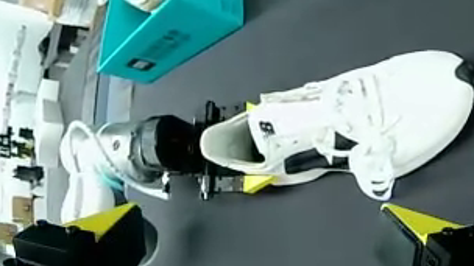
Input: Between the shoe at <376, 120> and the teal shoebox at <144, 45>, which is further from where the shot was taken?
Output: The teal shoebox.
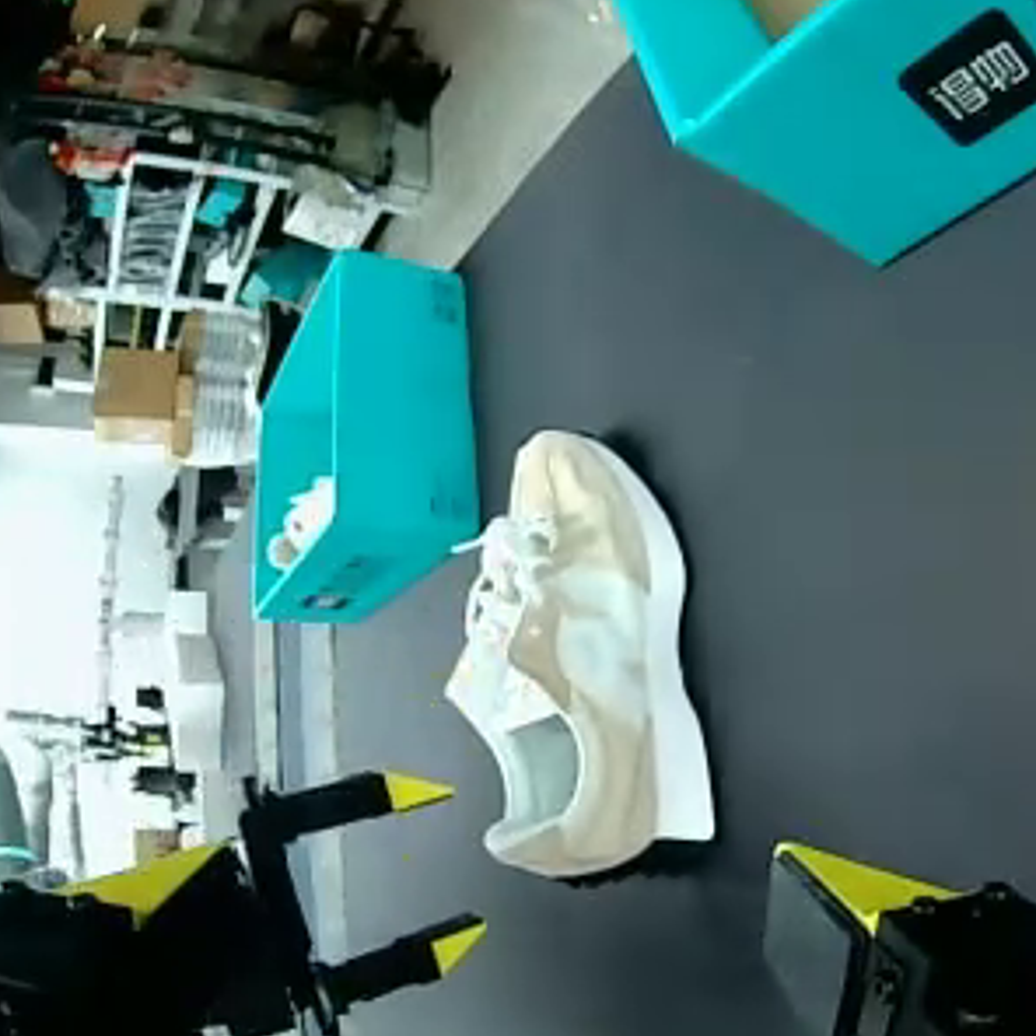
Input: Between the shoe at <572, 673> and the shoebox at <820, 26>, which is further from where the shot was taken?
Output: The shoe.
